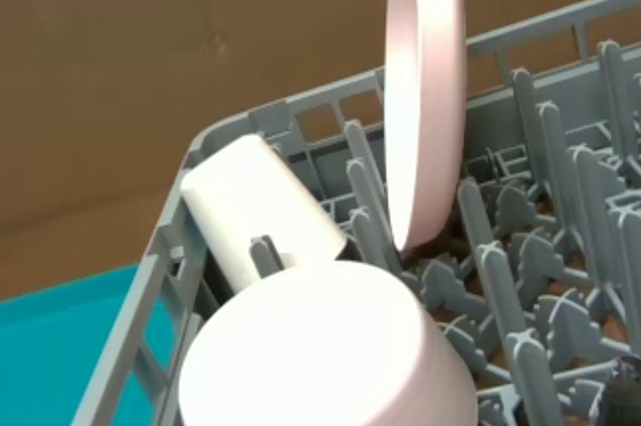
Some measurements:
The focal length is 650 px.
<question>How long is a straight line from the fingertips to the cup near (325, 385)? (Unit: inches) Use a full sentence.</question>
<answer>The distance separating the cup near (325, 385) from the fingertips is 5.3 in.</answer>
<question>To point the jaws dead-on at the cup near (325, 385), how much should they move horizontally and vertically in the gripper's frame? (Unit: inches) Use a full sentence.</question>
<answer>The alignment correction needed for the cup near (325, 385) in the tool frame is 0.5 in right and 3.6 in down.</answer>
